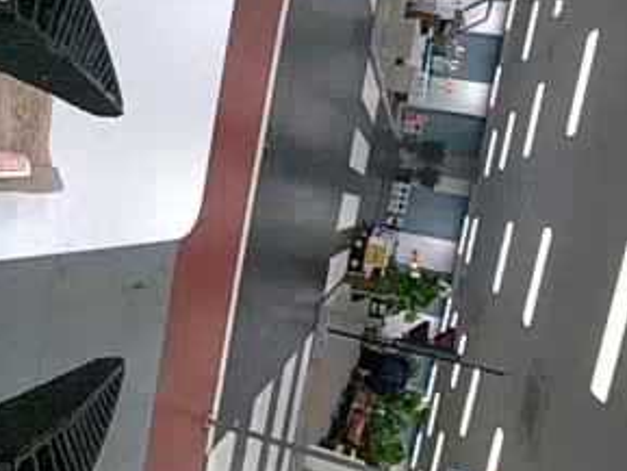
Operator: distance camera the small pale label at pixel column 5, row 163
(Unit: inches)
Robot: 10.2
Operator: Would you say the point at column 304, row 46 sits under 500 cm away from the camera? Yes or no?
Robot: yes
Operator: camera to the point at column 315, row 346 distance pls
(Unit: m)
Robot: 6.474
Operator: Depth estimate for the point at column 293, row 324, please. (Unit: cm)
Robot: 508.7
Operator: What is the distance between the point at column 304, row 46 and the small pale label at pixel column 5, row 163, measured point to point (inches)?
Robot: 142.0
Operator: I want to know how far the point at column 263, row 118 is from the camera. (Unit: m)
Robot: 3.033
